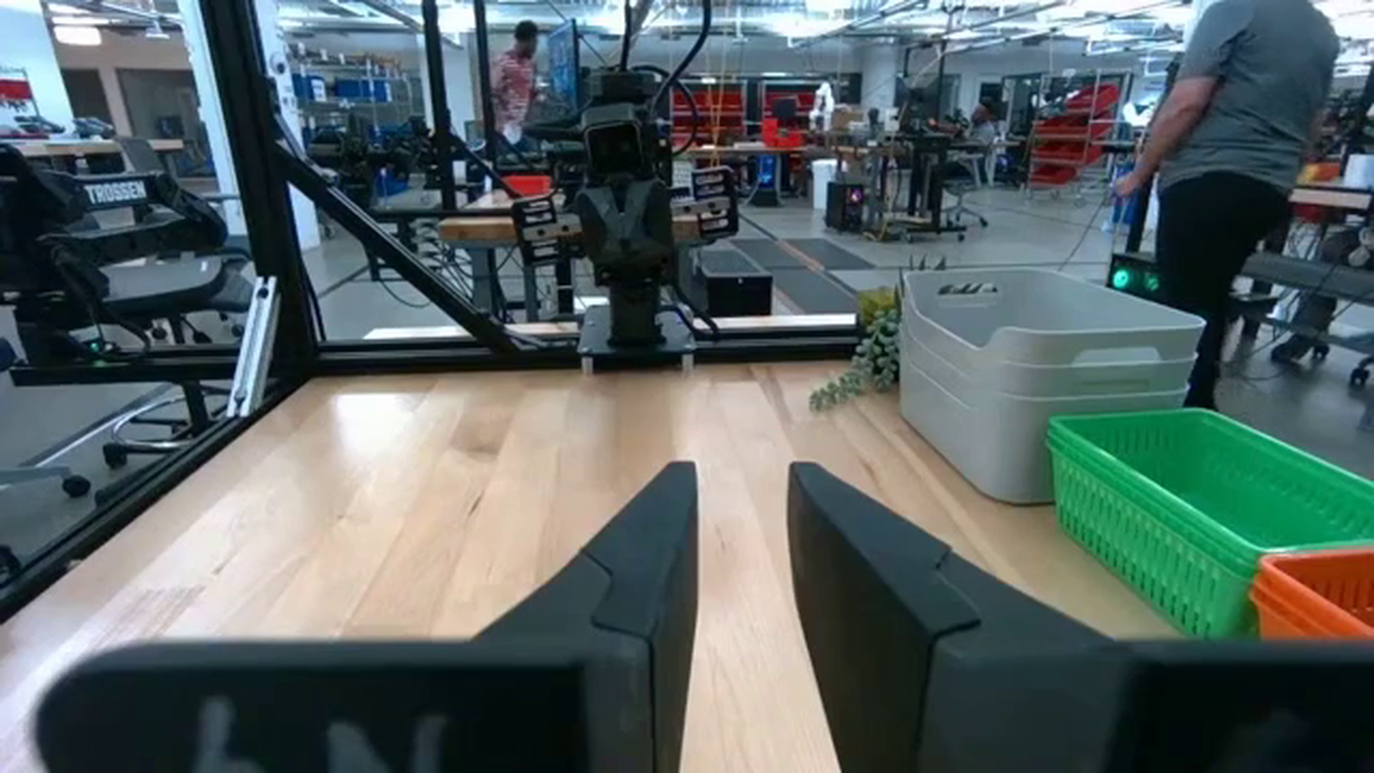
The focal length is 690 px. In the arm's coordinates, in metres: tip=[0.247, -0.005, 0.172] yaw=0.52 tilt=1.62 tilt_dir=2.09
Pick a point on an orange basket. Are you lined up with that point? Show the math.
Orange basket: at (1299, 619)
Going straight down, the gripper lands: below the picture
Offset right in the picture ~ 0.234 m
Offset up in the picture ~ 0.139 m
Picture right, in the arm's axes = (cos(yaw), sin(yaw)) = (cos(0.52), sin(0.52)) = (0.868, 0.497)
Picture up, in the arm's axes = (-sin(yaw), cos(yaw)) = (-0.497, 0.868)
Move = offset right * picture right + offset up * picture up = 0.234 * (0.868, 0.497) + 0.139 * (-0.497, 0.868) = (0.134, 0.237) m
Goal = tip + move = (0.247, -0.005) + (0.134, 0.237) = (0.381, 0.232) m
Length of the move = sqrt(0.134**2 + 0.237**2) = 0.272 m
Lined up (within 0.02 m)? 0.272 >= 0.02, so no
